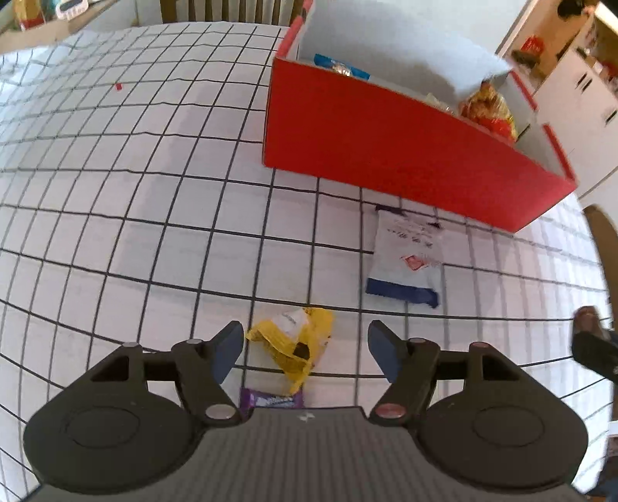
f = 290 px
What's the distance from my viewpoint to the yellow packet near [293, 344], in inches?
6.8in

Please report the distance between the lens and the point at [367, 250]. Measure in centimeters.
22.5cm

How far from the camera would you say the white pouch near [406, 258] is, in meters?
0.207m

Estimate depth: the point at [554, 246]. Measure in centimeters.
28.1cm

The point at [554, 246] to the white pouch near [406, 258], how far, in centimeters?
26.9cm

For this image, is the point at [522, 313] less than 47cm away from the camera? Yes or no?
yes

